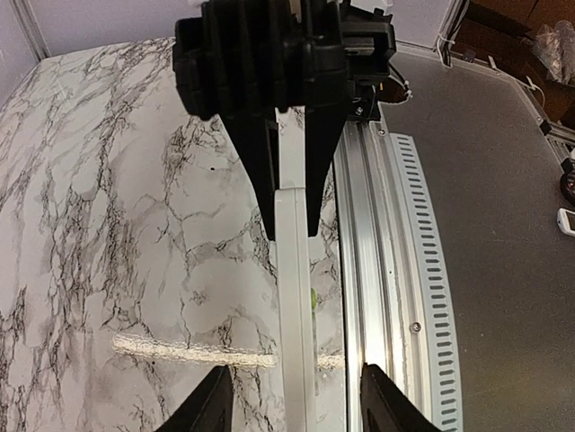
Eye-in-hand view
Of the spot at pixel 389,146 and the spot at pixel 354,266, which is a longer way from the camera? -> the spot at pixel 389,146
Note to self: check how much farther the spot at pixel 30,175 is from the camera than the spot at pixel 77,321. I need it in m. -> 0.084m
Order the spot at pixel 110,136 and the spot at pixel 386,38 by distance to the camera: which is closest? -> the spot at pixel 386,38
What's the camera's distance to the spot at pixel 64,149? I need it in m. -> 0.371m
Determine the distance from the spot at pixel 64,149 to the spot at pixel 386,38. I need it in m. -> 0.476m
